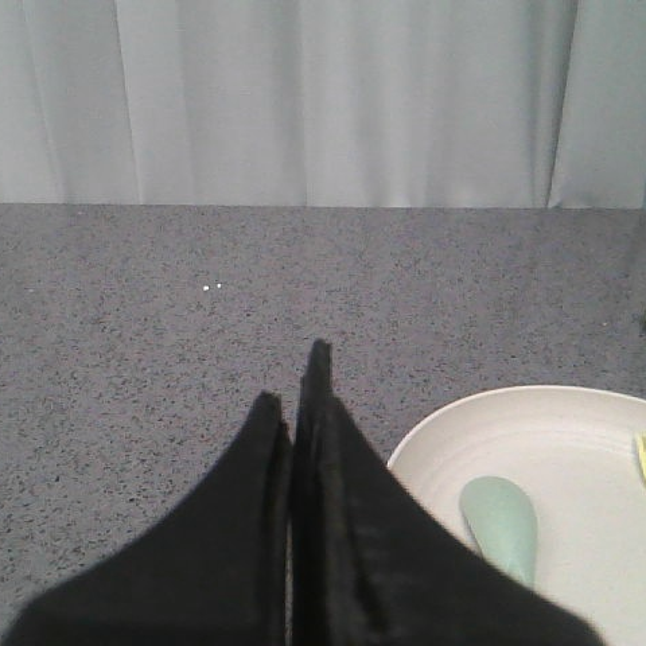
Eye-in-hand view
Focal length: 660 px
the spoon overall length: 5.7cm
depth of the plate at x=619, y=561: 33.0cm
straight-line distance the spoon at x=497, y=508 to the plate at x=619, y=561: 6.3cm
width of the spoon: 3.3cm
